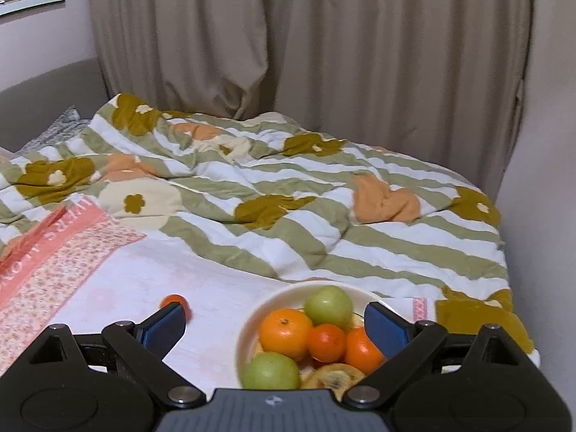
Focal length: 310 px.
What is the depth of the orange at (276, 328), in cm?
31.0
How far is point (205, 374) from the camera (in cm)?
30.0
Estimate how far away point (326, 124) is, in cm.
138.2
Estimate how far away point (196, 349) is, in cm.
32.5
